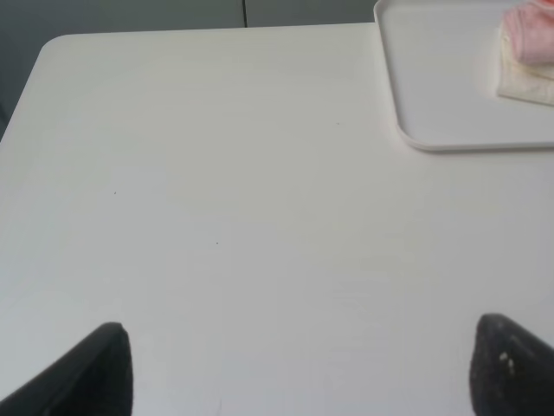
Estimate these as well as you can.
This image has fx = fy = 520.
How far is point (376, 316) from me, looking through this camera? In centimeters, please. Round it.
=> approx. 40 cm
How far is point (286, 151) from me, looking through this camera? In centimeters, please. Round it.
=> approx. 52 cm
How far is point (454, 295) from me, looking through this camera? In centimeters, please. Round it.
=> approx. 41 cm
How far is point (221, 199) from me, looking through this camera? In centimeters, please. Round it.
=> approx. 48 cm
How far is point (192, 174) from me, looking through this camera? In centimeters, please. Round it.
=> approx. 49 cm
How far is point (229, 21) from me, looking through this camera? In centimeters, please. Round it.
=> approx. 70 cm
